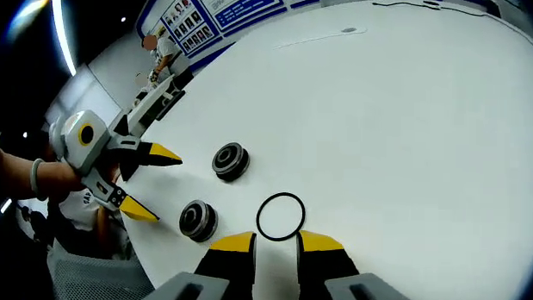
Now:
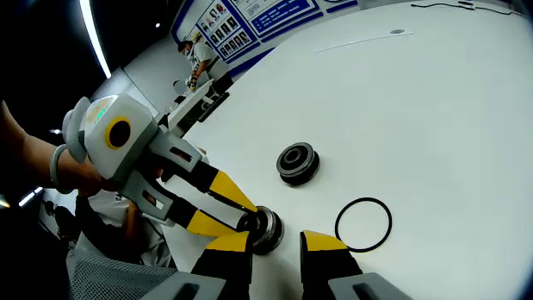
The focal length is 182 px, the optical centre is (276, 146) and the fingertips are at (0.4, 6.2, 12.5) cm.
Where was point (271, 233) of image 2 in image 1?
[204, 223]
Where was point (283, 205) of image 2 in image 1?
[218, 199]
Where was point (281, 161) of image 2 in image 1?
[215, 160]
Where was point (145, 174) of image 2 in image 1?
[100, 170]
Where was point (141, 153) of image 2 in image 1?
[100, 153]
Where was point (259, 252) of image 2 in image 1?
[198, 240]
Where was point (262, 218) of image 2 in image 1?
[197, 210]
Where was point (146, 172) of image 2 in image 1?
[102, 168]
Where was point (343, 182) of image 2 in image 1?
[267, 178]
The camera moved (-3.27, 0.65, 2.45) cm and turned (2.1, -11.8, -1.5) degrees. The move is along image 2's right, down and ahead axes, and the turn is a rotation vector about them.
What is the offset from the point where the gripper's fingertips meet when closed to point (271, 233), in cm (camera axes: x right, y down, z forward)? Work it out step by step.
Same point in image 1: (204, 223)
Lens distortion: too large to triangulate
Estimated depth: about 13.5 cm
Right of the camera: about -0.4 cm
Down from the camera: about 7.0 cm
From the fingertips = (right, down, depth) - fingertips = (-0.4, 7.0, 13.5) - (0.4, 6.2, 12.5) = (-0.8, 0.8, 1.0) cm
Between the fingers? maybe
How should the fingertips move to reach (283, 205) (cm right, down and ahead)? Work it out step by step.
Same point in image 1: (218, 199)
Lens distortion: too large to triangulate
Estimated depth: about 16.9 cm
Right of the camera = (x - centre x) * depth / focal length = (283 - 276) * 16.9 / 182 = 0.6 cm
Down from the camera = (y - centre y) * depth / focal length = (205 - 146) * 16.9 / 182 = 5.5 cm
From the fingertips = (right, down, depth) - fingertips = (0.6, 5.5, 16.9) - (0.4, 6.2, 12.5) = (0.2, -0.7, 4.4) cm
Between the fingers? no
